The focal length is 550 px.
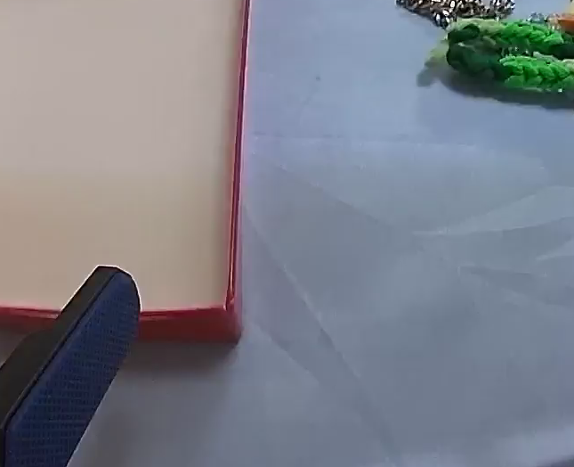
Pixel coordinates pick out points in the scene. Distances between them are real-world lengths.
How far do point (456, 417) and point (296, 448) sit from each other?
4.9 cm

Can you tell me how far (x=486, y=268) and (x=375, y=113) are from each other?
75 mm

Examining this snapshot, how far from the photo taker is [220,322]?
15.5 centimetres

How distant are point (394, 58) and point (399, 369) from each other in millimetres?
130

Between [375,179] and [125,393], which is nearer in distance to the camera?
[125,393]

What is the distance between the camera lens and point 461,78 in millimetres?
214

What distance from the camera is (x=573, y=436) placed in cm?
14.8

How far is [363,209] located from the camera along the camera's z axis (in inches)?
7.50

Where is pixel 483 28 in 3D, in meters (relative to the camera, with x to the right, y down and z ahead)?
(0.082, -0.085, 0.208)

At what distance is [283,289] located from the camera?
0.180 m

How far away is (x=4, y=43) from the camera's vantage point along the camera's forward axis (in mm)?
239

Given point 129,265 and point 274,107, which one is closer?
point 129,265

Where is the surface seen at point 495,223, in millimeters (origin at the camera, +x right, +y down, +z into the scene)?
(72, -2, 184)

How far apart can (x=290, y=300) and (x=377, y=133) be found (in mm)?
73

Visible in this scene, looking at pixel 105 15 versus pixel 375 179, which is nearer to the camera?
pixel 375 179

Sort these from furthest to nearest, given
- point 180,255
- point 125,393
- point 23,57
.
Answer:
point 23,57 → point 180,255 → point 125,393

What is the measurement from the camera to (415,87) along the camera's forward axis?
0.699 feet

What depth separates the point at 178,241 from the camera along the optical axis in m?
0.190

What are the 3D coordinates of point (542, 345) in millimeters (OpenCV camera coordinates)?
(80, 39, 163)

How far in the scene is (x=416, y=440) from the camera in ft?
0.508

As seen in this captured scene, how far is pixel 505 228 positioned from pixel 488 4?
0.121 metres

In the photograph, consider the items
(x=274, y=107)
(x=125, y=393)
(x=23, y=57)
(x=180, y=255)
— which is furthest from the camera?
(x=23, y=57)

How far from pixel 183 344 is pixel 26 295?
63 mm
